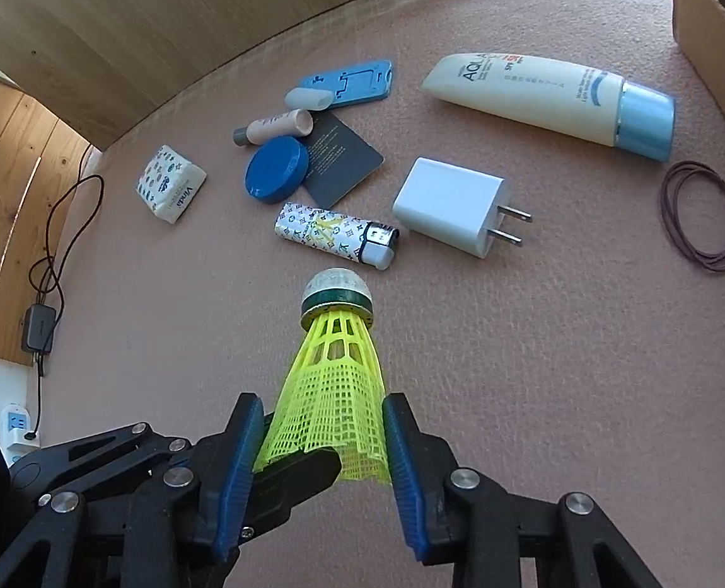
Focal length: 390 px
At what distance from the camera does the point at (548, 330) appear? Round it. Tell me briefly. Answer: Looks like 16cm.
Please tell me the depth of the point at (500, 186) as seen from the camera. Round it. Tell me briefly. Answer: Around 16cm.
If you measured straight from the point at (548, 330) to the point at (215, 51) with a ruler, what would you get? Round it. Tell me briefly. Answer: Roughly 43cm.
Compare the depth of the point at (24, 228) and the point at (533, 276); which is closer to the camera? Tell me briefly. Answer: the point at (533, 276)
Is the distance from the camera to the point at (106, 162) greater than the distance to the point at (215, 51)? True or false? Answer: True.
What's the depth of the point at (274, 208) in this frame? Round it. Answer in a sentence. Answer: It's roughly 26cm from the lens.
